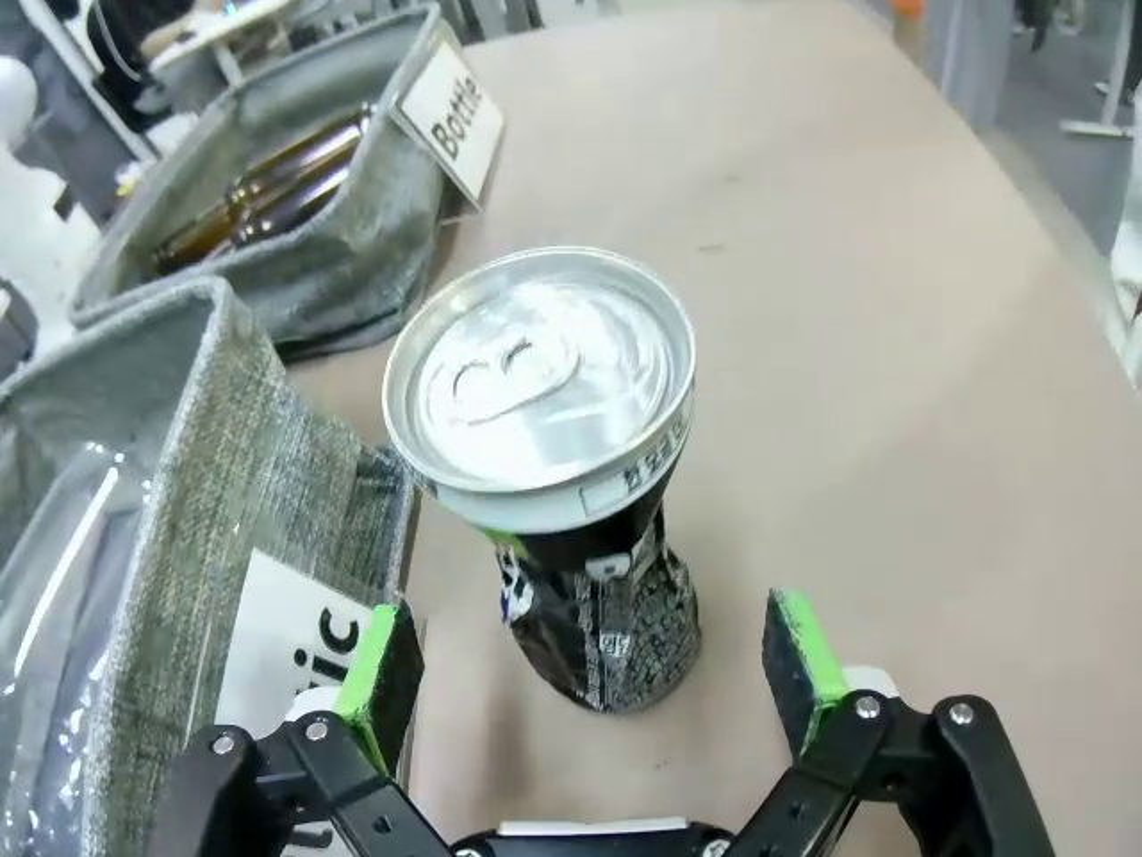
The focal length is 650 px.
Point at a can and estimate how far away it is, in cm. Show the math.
Location: (537, 397)
Endpoints: (418, 482), (668, 477)
Apparent size = sqrt((668 - 418)^2 + (482 - 477)^2) = 250 px
Physical size: about 4.0 cm
Depth = focal length * physical size / apparent size = 650 * 4.0 / 250 = 10.4 cm
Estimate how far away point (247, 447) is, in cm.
17.0
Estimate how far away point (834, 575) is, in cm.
20.3
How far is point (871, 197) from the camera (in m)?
0.304
